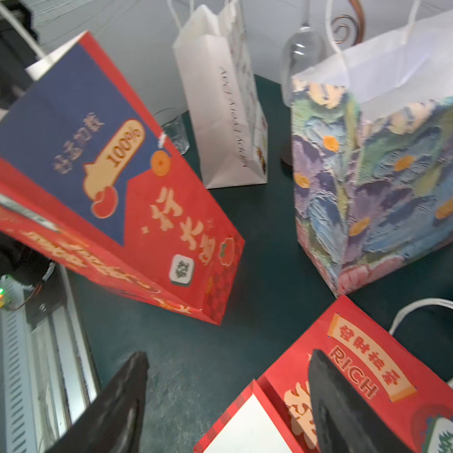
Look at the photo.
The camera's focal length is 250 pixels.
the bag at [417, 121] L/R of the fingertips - right
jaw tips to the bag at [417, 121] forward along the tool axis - 13.1 centimeters
